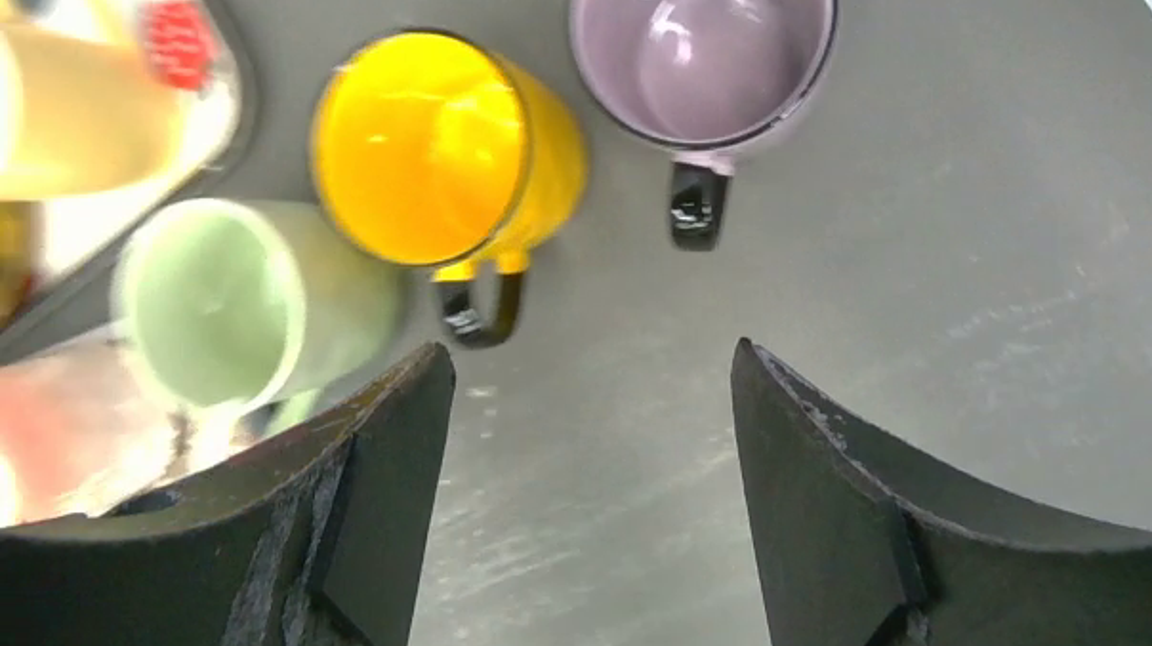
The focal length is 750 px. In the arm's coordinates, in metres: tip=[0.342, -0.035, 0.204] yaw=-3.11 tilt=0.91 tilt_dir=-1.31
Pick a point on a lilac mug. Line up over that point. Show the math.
Lilac mug: pixel (702, 8)
Spot straight below the gripper: (714, 304)
Offset right in the picture ≈ -0.006 m
Offset up in the picture ≈ 0.131 m
Picture right, in the arm's axes = (cos(yaw), sin(yaw)) = (cos(-3.11), sin(-3.11)) = (-1.000, -0.032)
Picture up, in the arm's axes = (-sin(yaw), cos(yaw)) = (0.032, -1.000)
Move = offset right × picture right + offset up × picture up = -0.006 × (-1.000, -0.032) + 0.131 × (0.032, -1.000) = (0.010, -0.131) m
New position = tip + move = (0.342, -0.035) + (0.010, -0.131) = (0.352, -0.166) m
Length of the move = √(0.010² + (-0.131)²) = 0.131 m
Lined up to begin with (within 0.02 m)? 0.131 ≥ 0.02, so no
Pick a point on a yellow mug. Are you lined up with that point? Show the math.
Yellow mug: pixel (435, 157)
Spot straight below the gripper: (714, 304)
Offset right in the picture ≈ -0.132 m
Offset up in the picture ≈ 0.068 m
Picture right, in the arm's axes = (cos(yaw), sin(yaw)) = (cos(-3.11), sin(-3.11)) = (-1.000, -0.032)
Picture up, in the arm's axes = (-sin(yaw), cos(yaw)) = (0.032, -1.000)
Move = offset right × picture right + offset up × picture up = -0.132 × (-1.000, -0.032) + 0.068 × (0.032, -1.000) = (0.134, -0.064) m
New position = tip + move = (0.342, -0.035) + (0.134, -0.064) = (0.476, -0.099) m
Length of the move = √(0.134² + (-0.064)²) = 0.148 m
Lined up (within 0.02 m)? 0.148 ≥ 0.02, so no
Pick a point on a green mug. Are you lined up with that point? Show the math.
Green mug: pixel (210, 309)
Spot straight below the gripper: (714, 304)
Offset right in the picture ≈ -0.222 m
Offset up in the picture ≈ -0.005 m
Picture right, in the arm's axes = (cos(yaw), sin(yaw)) = (cos(-3.11), sin(-3.11)) = (-1.000, -0.032)
Picture up, in the arm's axes = (-sin(yaw), cos(yaw)) = (0.032, -1.000)
Move = offset right × picture right + offset up × picture up = -0.222 × (-1.000, -0.032) + (-0.005) × (0.032, -1.000) = (0.222, 0.012) m
New position = tip + move = (0.342, -0.035) + (0.222, 0.012) = (0.564, -0.023) m
Length of the move = √(0.222² + 0.012²) = 0.222 m
Lined up (within 0.02 m)? 0.222 ≥ 0.02, so no
